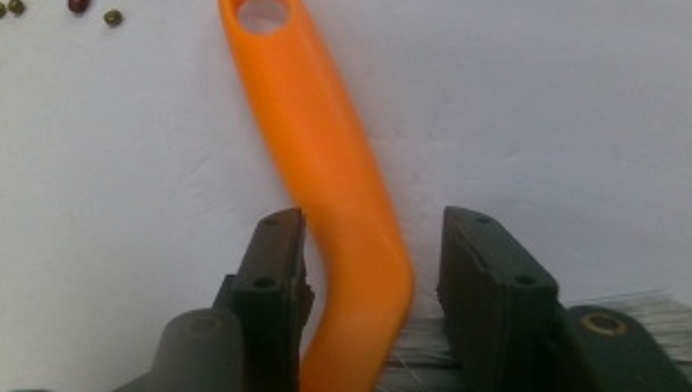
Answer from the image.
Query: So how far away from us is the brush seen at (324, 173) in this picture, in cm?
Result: 9.9 cm.
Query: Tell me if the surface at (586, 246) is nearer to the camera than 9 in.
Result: Yes.
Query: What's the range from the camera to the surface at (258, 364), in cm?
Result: 7.1 cm.
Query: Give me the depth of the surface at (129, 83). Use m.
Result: 0.145 m.
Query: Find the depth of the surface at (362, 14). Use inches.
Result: 5.8 in.
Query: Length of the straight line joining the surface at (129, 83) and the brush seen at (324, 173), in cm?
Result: 8.2 cm.
